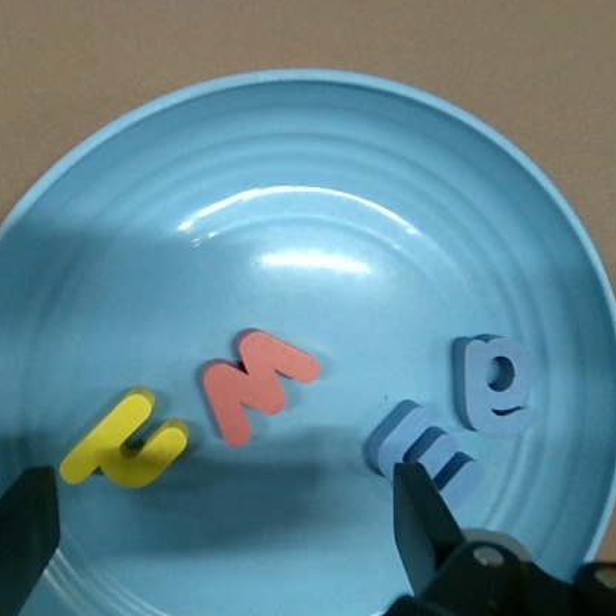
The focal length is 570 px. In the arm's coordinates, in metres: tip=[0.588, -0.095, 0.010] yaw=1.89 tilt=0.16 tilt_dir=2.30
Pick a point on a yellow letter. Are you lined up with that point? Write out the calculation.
Yellow letter: at (105, 442)
Spot straight below the gripper: (222, 457)
Error right in the image: about -0.034 m
Error up in the image: about 0.008 m
Image right, in the arm's axes = (cos(yaw), sin(yaw)) = (cos(1.89), sin(1.89)) = (-0.314, 0.949)
Image up, in the arm's axes = (-sin(yaw), cos(yaw)) = (-0.949, -0.314)
Move = error right * image right + error up * image up = -0.034 * (-0.314, 0.949) + 0.008 * (-0.949, -0.314) = (0.003, -0.035) m
Goal = tip + move = (0.588, -0.095) + (0.003, -0.035) = (0.591, -0.130) m
Length of the move = sqrt(0.003^2 + (-0.035)^2) = 0.035 m
Lined up (within 0.02 m)? 0.035 >= 0.02, so no
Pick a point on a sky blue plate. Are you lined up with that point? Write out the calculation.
Sky blue plate: at (276, 174)
Spot straight below the gripper: (222, 457)
Error right in the image: about 0.017 m
Error up in the image: about 0.085 m
Image right, in the arm's axes = (cos(yaw), sin(yaw)) = (cos(1.89), sin(1.89)) = (-0.314, 0.949)
Image up, in the arm's axes = (-sin(yaw), cos(yaw)) = (-0.949, -0.314)
Move = error right * image right + error up * image up = 0.017 * (-0.314, 0.949) + 0.085 * (-0.949, -0.314) = (-0.086, -0.011) m
Goal = tip + move = (0.588, -0.095) + (-0.086, -0.011) = (0.502, -0.106) m
Length of the move = sqrt((-0.086)^2 + (-0.011)^2) = 0.087 m
Lined up (within 0.02 m)? 0.087 >= 0.02, so no
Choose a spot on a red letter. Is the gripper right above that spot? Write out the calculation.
Red letter: at (258, 383)
Spot straight below the gripper: (222, 457)
Error right in the image: about 0.010 m
Error up in the image: about 0.024 m
Image right, in the arm's axes = (cos(yaw), sin(yaw)) = (cos(1.89), sin(1.89)) = (-0.314, 0.949)
Image up, in the arm's axes = (-sin(yaw), cos(yaw)) = (-0.949, -0.314)
Move = error right * image right + error up * image up = 0.010 * (-0.314, 0.949) + 0.024 * (-0.949, -0.314) = (-0.026, 0.002) m
Goal = tip + move = (0.588, -0.095) + (-0.026, 0.002) = (0.562, -0.093) m
Length of the move = sqrt((-0.026)^2 + 0.002^2) = 0.026 m
Lined up (within 0.02 m)? 0.026 >= 0.02, so no
